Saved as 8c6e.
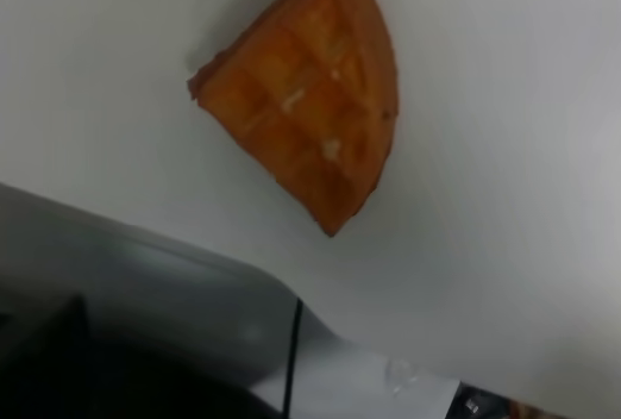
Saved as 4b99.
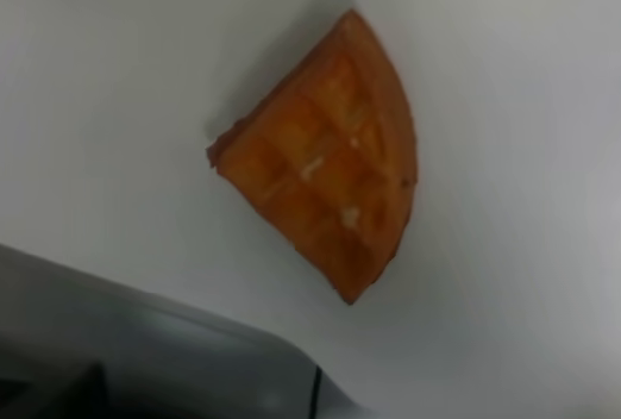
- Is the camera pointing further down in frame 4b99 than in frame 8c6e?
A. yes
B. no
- B.
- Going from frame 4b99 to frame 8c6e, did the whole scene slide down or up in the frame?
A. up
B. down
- A.
